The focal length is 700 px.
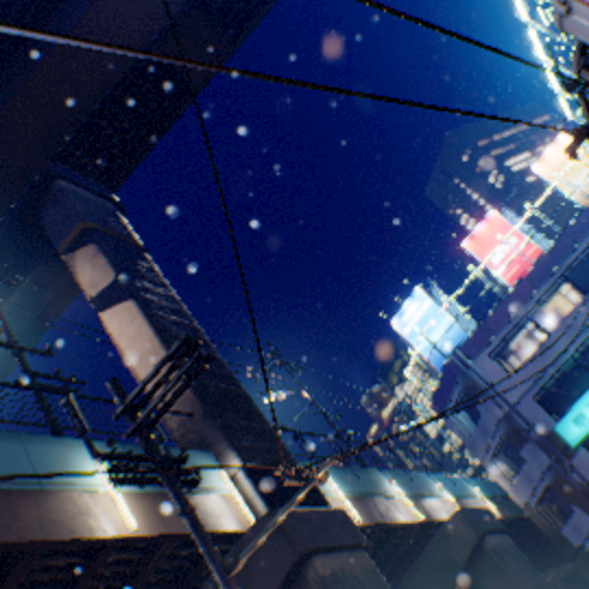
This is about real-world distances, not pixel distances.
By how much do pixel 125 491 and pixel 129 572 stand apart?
2.00 metres

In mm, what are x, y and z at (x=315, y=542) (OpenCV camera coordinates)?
(626, 5957, 17935)

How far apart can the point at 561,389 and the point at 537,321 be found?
3491 mm

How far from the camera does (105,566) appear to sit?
15.7 metres

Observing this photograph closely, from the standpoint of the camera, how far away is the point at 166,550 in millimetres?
16188

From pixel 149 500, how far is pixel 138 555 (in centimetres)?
112

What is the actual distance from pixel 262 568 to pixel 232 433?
3.81 m

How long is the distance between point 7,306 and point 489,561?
21.0 m

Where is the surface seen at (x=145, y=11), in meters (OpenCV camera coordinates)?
(-5.02, -9.75, 23.55)

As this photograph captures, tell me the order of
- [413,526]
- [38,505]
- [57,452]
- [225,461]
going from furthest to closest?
[413,526] > [225,461] > [57,452] > [38,505]

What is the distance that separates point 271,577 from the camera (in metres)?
17.2

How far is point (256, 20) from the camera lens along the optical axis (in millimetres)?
27915

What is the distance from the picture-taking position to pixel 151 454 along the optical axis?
37.6 feet

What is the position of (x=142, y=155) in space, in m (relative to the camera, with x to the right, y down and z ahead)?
(-6.19, -5.94, 29.46)

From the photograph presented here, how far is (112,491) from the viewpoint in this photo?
1537cm

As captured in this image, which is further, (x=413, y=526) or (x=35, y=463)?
(x=413, y=526)

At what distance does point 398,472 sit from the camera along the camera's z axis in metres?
29.6

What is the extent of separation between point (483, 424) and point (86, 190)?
853 inches

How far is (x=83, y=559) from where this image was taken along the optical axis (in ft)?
48.8

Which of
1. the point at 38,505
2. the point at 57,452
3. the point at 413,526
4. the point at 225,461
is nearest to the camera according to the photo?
the point at 38,505

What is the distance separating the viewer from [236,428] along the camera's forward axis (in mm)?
20308

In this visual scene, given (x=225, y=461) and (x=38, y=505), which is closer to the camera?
(x=38, y=505)
